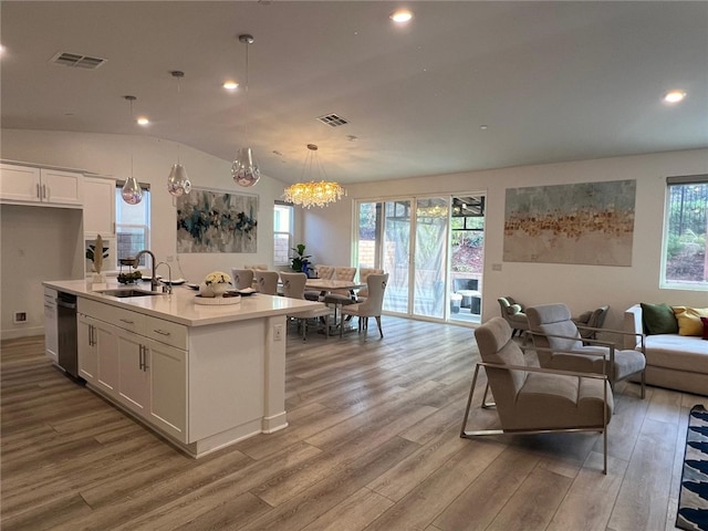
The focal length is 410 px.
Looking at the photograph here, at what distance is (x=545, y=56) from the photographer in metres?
3.55

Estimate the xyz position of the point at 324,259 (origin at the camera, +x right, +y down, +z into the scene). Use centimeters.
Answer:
(-66, -14, 921)

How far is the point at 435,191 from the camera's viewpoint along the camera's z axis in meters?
7.52

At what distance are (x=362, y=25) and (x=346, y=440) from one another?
10.3 feet

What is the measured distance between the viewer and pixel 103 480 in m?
2.41

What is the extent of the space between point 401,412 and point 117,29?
382 cm

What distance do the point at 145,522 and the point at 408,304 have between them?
20.9ft

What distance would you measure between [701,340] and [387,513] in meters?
4.27

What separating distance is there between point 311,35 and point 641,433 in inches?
161

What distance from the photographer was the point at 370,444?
293 centimetres

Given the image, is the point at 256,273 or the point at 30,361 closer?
the point at 30,361

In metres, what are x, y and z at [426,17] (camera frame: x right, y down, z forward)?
(0.54, -1.85, 3.07)

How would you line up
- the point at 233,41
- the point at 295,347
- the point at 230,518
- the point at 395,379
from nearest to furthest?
the point at 230,518
the point at 233,41
the point at 395,379
the point at 295,347

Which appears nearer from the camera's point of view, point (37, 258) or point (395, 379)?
point (395, 379)

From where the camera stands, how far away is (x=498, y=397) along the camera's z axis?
296cm

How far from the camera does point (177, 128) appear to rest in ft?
20.6

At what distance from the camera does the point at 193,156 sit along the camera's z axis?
24.3 ft

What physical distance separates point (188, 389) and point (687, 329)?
17.4ft

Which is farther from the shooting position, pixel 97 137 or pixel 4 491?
pixel 97 137

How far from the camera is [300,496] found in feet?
7.58

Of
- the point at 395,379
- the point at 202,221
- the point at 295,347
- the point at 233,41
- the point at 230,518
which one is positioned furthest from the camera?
the point at 202,221

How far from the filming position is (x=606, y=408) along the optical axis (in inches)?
105

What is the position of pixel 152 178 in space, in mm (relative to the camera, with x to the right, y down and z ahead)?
(-3351, -1442, 6820)
